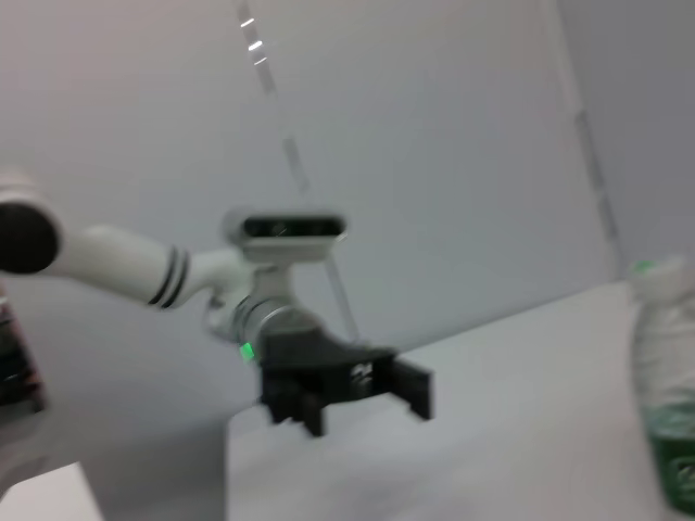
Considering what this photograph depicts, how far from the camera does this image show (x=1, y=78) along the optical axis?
805 millimetres

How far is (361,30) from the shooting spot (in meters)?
0.87

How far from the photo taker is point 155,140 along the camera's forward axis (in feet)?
2.77

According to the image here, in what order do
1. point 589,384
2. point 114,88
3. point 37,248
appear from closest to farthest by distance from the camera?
point 37,248, point 589,384, point 114,88

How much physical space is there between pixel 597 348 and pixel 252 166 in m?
0.48

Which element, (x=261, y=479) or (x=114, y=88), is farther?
(x=114, y=88)

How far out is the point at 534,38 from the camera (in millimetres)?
914

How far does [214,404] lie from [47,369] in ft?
0.72

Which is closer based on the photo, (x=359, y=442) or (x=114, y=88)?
(x=359, y=442)

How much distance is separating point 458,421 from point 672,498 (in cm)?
27.0

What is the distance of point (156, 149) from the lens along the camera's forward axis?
2.771ft

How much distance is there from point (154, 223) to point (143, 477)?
350mm

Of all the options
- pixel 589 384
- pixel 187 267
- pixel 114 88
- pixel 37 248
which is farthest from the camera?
pixel 114 88

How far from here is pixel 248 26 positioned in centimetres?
84.6

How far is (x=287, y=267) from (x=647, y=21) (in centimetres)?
52.2

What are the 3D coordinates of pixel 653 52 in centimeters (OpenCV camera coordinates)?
(34.4, -24.2, 76.5)

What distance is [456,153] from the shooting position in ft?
3.01

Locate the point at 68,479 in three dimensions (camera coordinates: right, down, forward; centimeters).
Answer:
(-37.5, 28.5, 87.0)

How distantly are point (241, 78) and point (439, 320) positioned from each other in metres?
0.43

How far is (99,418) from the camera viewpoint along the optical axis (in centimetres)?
88.8

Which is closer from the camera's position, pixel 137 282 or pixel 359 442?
pixel 137 282

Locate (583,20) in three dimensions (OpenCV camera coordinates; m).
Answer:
(0.303, -0.321, 0.879)

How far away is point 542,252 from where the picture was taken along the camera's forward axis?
0.95 m
